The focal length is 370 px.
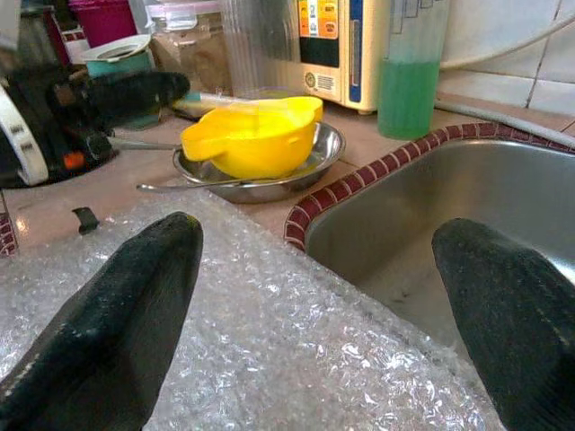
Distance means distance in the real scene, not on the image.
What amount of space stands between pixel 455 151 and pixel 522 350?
39.0cm

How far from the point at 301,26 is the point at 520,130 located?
11.17 inches

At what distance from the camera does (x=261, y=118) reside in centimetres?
36.3

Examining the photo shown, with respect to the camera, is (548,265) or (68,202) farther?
(68,202)

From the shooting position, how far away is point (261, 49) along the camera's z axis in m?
0.436

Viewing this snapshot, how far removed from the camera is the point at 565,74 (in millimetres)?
409

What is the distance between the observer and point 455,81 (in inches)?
19.67

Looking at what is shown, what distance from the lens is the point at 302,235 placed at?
0.281 meters

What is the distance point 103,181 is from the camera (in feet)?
1.229

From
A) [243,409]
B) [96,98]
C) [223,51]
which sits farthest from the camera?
[223,51]

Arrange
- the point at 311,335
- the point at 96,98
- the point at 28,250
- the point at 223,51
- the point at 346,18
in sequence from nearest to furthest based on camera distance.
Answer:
the point at 311,335 < the point at 96,98 < the point at 28,250 < the point at 346,18 < the point at 223,51

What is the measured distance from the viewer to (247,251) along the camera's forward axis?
225 millimetres

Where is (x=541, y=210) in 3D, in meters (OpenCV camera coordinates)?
(0.285, -0.001, 0.399)

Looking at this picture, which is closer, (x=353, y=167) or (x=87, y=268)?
(x=87, y=268)

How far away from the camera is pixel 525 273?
68mm

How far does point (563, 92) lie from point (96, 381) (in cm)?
53.0

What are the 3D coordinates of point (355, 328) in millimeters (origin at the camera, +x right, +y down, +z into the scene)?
(32, 54, 168)

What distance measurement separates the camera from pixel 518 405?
0.067 m

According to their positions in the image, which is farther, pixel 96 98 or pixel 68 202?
pixel 68 202

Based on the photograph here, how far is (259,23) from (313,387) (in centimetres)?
40.4

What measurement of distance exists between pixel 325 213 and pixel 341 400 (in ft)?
0.618

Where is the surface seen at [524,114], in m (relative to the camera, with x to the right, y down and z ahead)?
(0.290, -0.118, 0.434)

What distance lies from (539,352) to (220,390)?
0.124 m
